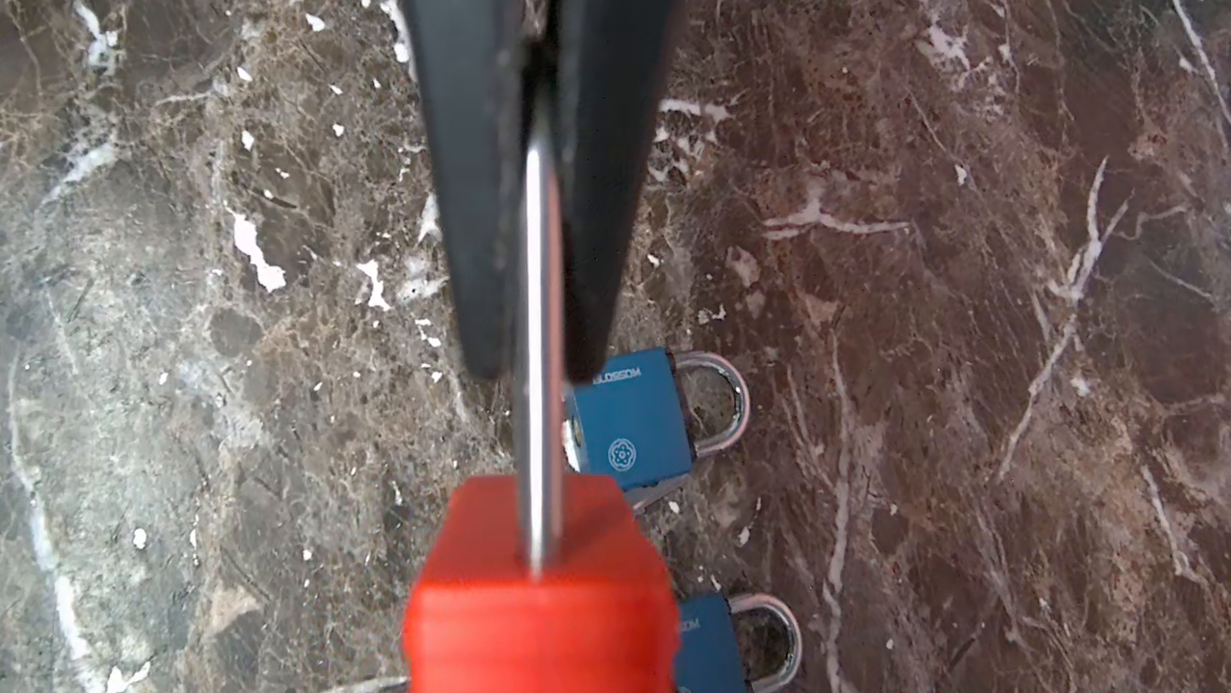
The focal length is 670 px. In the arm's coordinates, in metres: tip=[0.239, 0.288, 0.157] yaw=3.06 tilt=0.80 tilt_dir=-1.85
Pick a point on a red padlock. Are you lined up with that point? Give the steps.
Red padlock: at (542, 667)
Going straight down, the gripper lands at: (529, 674)
Error right in the picture ≈ -0.009 m
Error up in the picture ≈ 0.009 m
Picture right, in the arm's axes = (cos(yaw), sin(yaw)) = (cos(3.06), sin(3.06)) = (-0.997, 0.082)
Picture up, in the arm's axes = (-sin(yaw), cos(yaw)) = (-0.082, -0.997)
Move = error right × picture right + error up × picture up = -0.009 × (-0.997, 0.082) + 0.009 × (-0.082, -0.997) = (0.008, -0.010) m
Target = tip + move = (0.239, 0.288) + (0.008, -0.010) = (0.247, 0.278) m
Distance to move = √(0.008² + (-0.010)²) = 0.013 m
Lined up (within 0.02 m)? 0.013 < 0.02, so yes
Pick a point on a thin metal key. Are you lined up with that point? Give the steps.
Thin metal key: at (537, 322)
Going straight down, the gripper lands at: (529, 674)
Error right in the picture ≈ -0.009 m
Error up in the picture ≈ 0.034 m
Picture right, in the arm's axes = (cos(yaw), sin(yaw)) = (cos(3.06), sin(3.06)) = (-0.997, 0.082)
Picture up, in the arm's axes = (-sin(yaw), cos(yaw)) = (-0.082, -0.997)
Move = error right × picture right + error up × picture up = -0.009 × (-0.997, 0.082) + 0.034 × (-0.082, -0.997) = (0.006, -0.035) m
Target = tip + move = (0.239, 0.288) + (0.006, -0.035) = (0.245, 0.253) m
Distance to move = √(0.006² + (-0.035)²) = 0.036 m
Lined up (within 0.02 m)? 0.036 ≥ 0.02, so no
